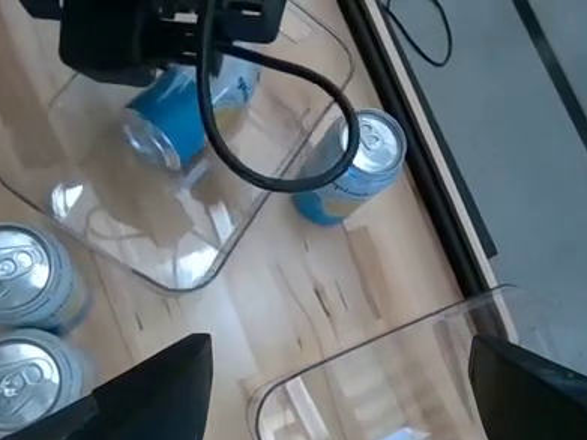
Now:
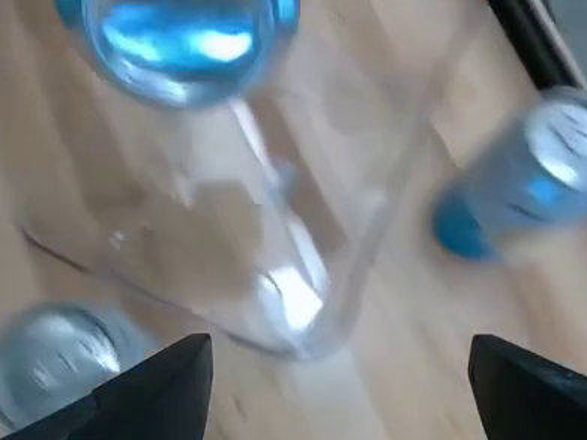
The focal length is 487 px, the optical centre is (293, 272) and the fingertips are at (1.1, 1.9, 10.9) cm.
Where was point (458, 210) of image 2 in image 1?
[306, 189]
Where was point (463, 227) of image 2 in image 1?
[311, 200]
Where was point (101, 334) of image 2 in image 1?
[40, 249]
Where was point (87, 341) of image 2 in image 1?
[30, 252]
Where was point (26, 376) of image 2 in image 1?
out of view
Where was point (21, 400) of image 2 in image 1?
out of view
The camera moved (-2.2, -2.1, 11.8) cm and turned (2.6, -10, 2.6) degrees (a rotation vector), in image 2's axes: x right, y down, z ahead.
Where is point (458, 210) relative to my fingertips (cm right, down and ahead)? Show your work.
In image 1: (306, 189)
Lens distortion: small
With the camera's turn undone = (306, 189) rotated by (-2.6, 10, -2.6) degrees = (389, 208)
Shift in x = 389 - 458 = -69 px
Pixels from centre = 389 - 293 = 96 px
Depth = (focal length × move right - pixels from centre × move ahead) / shift = (487 × (-2.2) - 96 × 11.8) / (-69) = (-1071.4 - 1132.8) / (-69) = -2204.2 / (-69) = 31.9 cm
Right of the camera = (x - centre x) × depth / focal length = (458 - 293) × 31.9 / 487 = 10.8 cm
Down from the camera = (y - centre y) × depth / focal length = (210 - 272) × 31.9 / 487 = -4.1 cm
Offset = (right, down, depth) - fingertips = (10.8, -4.1, 31.9) - (1.1, 1.9, 10.9) = (9.7, -6.0, 21.0) cm
Between the fingers? no
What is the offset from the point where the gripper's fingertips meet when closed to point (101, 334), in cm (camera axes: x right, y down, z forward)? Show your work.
In image 1: (40, 249)
Lens distortion: small
With the camera's turn undone = (40, 249) rotated by (-2.6, 10, -2.6) degrees = (140, 281)
Shift in y = 281 - 334 = -53 px
Pixels from centre = 281 - 272 = 9 px
Depth = (focal length × move down - pixels from centre × move ahead) / shift = (487 × (-2.1) - 9 × 11.8) / (-53) = (-1022.7 - 106.2) / (-53) = -1128.9 / (-53) = 21.3 cm
Right of the camera = (x - centre x) × depth / focal length = (101 - 293) × 21.3 / 487 = -8.4 cm
Down from the camera = (y - centre y) × depth / focal length = (334 - 272) × 21.3 / 487 = 2.7 cm
Offset = (right, down, depth) - fingertips = (-8.4, 2.7, 21.3) - (1.1, 1.9, 10.9) = (-9.5, 0.8, 10.4) cm
Between the fingers? no
